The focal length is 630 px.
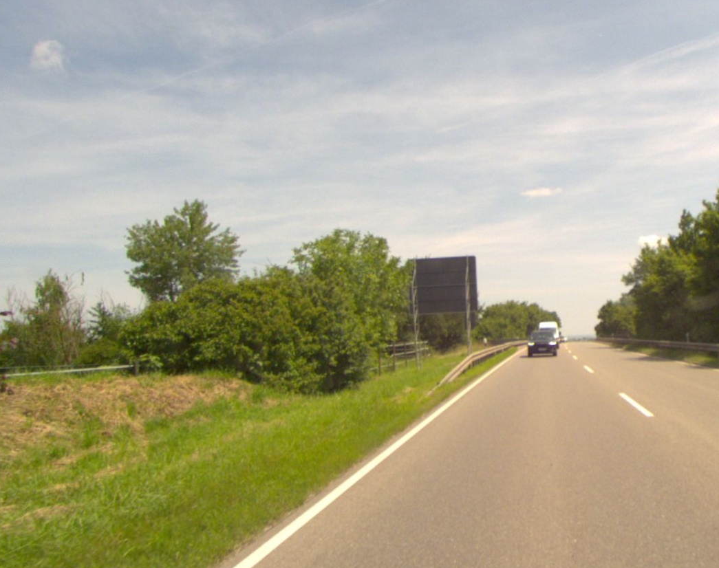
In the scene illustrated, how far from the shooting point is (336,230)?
82.9 ft

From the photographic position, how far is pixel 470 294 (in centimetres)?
3351

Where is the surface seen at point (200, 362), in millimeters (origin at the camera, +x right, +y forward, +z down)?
(-3338, 15751, 1839)

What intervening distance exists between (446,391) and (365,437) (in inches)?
283

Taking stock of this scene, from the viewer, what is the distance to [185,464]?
951cm

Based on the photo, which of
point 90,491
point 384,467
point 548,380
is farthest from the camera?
point 548,380

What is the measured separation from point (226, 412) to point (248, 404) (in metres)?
1.34

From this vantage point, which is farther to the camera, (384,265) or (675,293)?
(675,293)

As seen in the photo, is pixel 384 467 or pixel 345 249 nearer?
pixel 384 467

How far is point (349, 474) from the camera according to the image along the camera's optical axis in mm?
7446

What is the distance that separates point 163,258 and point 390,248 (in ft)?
120

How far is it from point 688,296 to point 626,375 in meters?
23.6

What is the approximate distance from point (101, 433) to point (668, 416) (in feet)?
30.9

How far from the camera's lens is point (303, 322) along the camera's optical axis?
1857 cm

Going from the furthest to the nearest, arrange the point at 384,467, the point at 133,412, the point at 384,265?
the point at 384,265 → the point at 133,412 → the point at 384,467

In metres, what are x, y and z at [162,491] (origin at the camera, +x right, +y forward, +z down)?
(-1.93, 7.28, 2.21)

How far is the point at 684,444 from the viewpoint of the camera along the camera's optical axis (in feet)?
25.3

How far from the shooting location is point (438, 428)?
10897 millimetres

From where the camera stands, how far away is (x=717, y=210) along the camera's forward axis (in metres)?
29.4

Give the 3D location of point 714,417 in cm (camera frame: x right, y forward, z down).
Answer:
(627, 982, 234)

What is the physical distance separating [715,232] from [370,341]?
17.7 m

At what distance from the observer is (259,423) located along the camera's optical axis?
42.9ft

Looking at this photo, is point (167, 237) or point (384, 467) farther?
point (167, 237)
